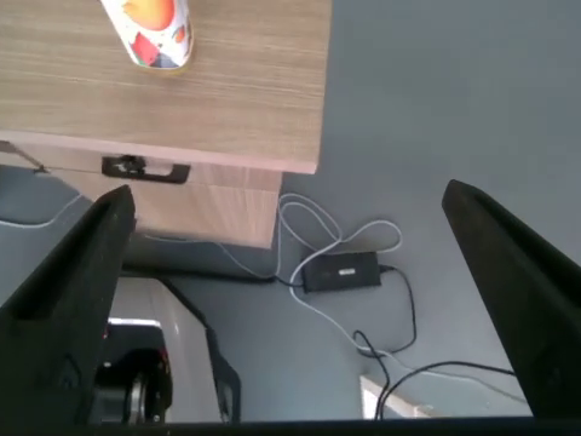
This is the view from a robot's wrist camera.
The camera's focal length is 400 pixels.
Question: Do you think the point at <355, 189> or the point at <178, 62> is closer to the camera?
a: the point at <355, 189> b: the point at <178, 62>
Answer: b

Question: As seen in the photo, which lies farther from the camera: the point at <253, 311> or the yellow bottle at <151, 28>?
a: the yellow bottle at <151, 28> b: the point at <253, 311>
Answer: b

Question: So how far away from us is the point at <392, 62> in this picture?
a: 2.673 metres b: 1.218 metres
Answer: b

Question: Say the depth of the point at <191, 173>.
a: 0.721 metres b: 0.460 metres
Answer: b

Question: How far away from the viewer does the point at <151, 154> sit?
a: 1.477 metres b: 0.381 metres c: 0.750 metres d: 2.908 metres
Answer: b

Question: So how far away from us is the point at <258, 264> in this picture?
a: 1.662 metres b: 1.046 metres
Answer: b

